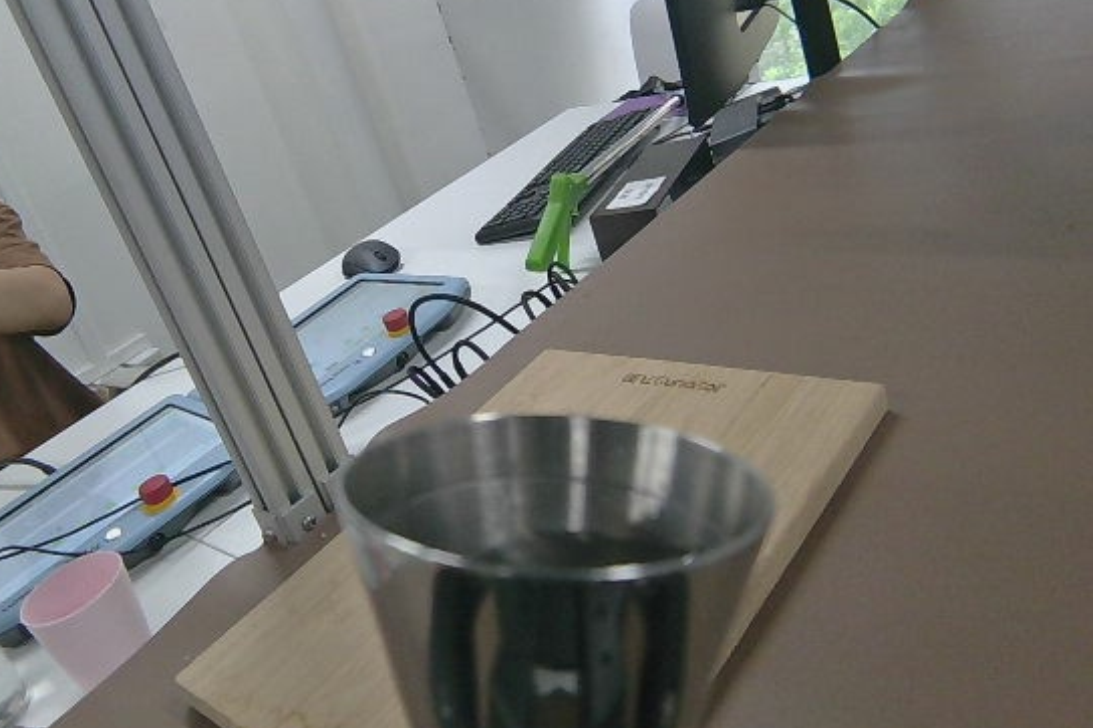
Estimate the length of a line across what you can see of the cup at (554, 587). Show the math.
True size ≈ 6.1 cm
Opposite edges: (367, 587), (741, 587)
Apparent size = 741 − 367 = 374 px
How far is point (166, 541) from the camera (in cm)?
83.8
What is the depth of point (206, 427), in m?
0.971
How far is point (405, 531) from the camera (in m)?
0.182
